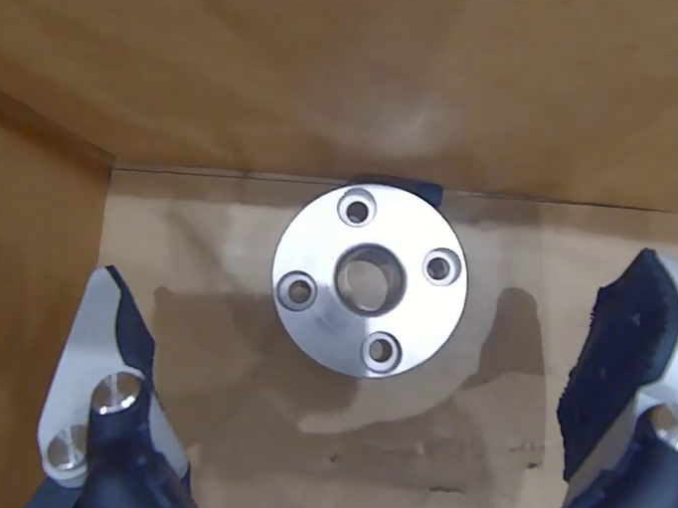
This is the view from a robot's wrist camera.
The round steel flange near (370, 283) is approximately 6cm in width.
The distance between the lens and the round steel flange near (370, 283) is 16cm.
